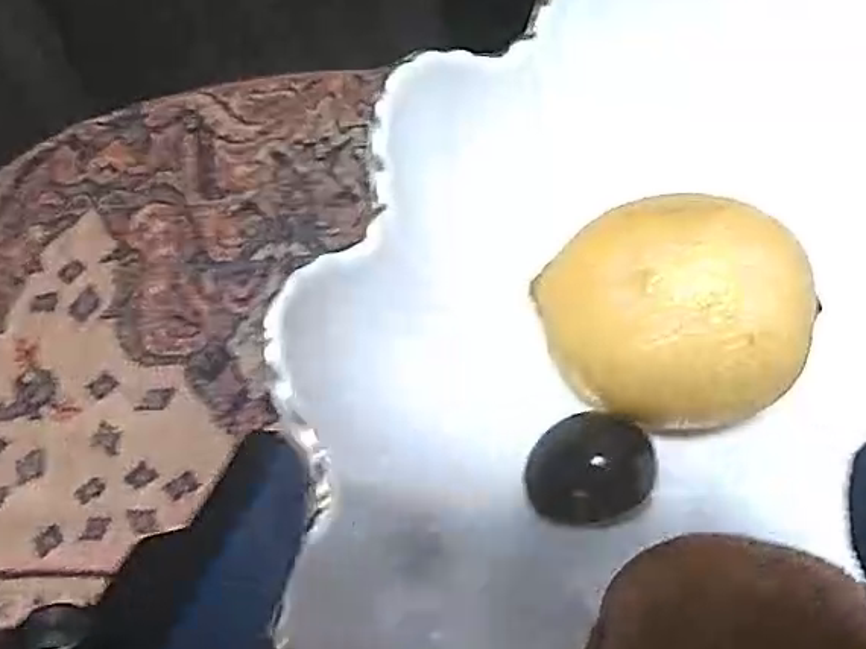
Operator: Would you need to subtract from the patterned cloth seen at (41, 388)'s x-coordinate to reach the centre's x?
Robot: no
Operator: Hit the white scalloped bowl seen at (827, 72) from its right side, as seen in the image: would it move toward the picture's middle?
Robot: yes
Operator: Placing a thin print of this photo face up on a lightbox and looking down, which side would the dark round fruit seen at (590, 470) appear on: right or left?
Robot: right
